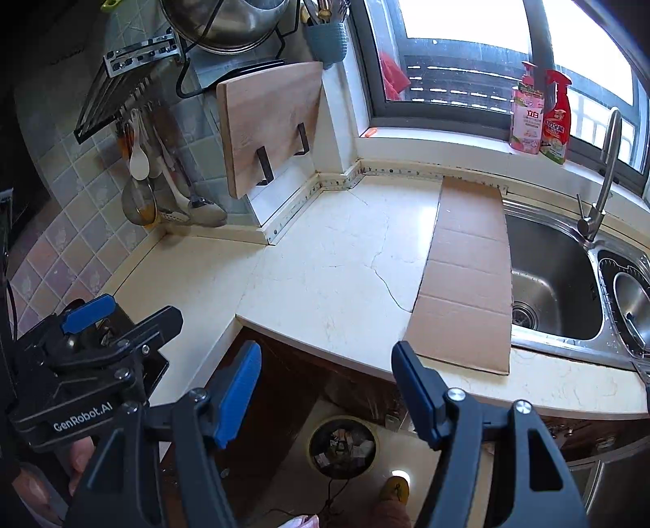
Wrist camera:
The camera's distance to the spot at (341, 73) comes out to 48.1cm.
Along the camera's viewing axis, the spot at (278, 477) is 76.2cm out.
The spot at (335, 321) has a depth from the camera of 38.2cm.
